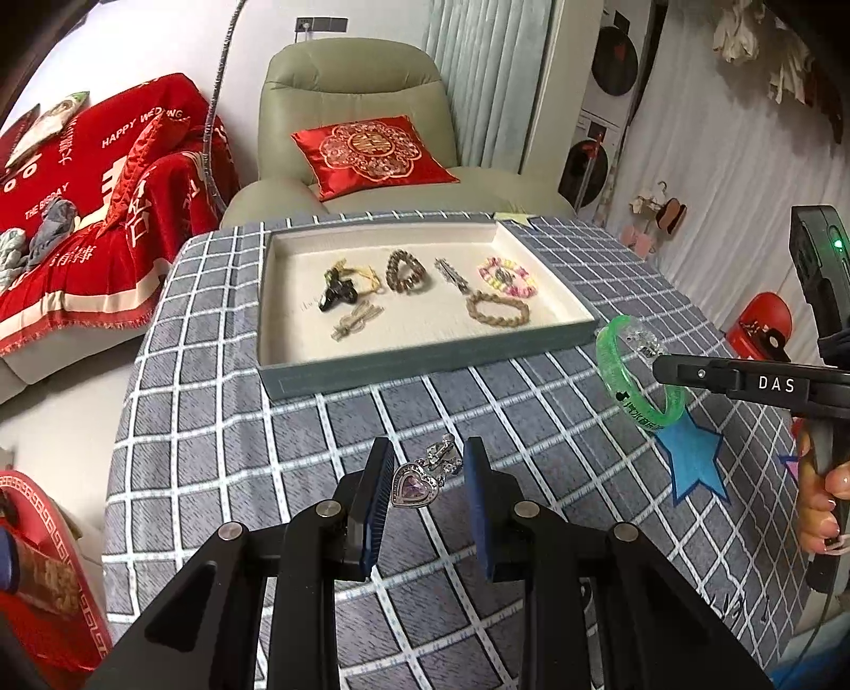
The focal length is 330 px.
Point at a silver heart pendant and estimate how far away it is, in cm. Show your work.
Pixel: (417, 481)
Edges: (415, 460), (439, 492)
Apparent size = √((439 − 415)² + (492 − 460)²) = 40 px
Physical size ≈ 1.7 cm
Distance from the camera = focal length × physical size ÷ apparent size = 330 × 1.7 ÷ 40 = 14.0 cm
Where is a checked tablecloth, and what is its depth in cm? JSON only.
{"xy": [223, 451], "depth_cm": 17.9}
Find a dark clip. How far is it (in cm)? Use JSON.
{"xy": [336, 298], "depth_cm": 28.1}
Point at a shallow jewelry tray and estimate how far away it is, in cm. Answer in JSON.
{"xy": [425, 367], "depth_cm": 23.6}
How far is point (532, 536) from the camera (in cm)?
6.7
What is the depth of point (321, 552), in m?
0.061
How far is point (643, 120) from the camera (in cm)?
147.2
